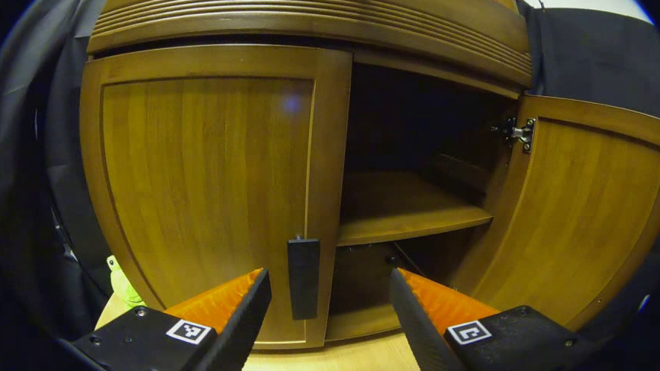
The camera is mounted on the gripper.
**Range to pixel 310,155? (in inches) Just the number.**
8.2

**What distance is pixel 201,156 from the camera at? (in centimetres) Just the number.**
18.7

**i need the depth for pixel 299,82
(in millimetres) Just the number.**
182

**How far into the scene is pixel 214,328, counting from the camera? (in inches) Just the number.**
3.0

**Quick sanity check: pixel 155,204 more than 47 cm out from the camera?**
nope

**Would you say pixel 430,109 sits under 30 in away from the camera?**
yep

